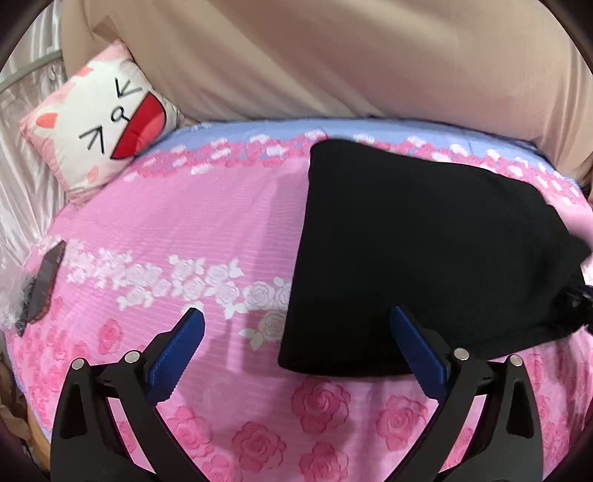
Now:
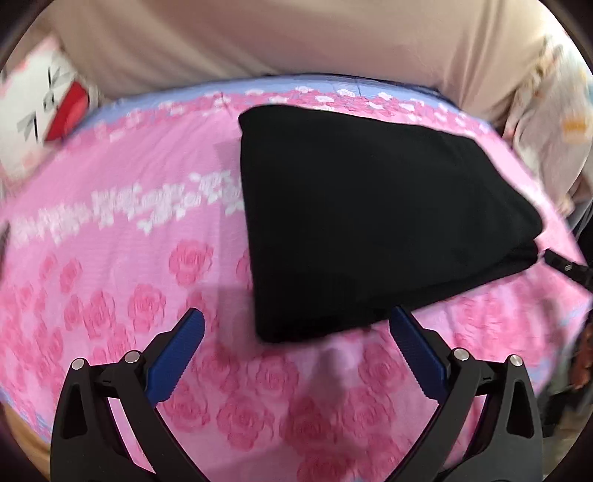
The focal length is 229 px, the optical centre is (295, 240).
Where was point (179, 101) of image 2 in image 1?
[274, 137]
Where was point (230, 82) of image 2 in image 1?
[332, 120]
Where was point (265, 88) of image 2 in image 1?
[373, 134]
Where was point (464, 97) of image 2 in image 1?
[559, 153]
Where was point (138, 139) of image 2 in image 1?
[229, 183]
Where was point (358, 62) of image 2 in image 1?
[468, 112]
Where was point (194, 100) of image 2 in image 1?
[293, 139]
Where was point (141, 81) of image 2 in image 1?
[227, 104]
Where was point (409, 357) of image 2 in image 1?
on the gripper
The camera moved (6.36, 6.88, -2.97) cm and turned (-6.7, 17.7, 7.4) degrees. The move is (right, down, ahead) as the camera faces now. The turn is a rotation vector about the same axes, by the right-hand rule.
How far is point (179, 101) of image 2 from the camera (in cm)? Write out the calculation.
Match in image 1: (274, 137)
Lens distortion: too large to triangulate
Estimated depth ~ 36.7 cm
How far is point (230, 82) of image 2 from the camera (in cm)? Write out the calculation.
Match in image 1: (332, 120)
Lens distortion: too large to triangulate
Estimated depth ~ 42.2 cm
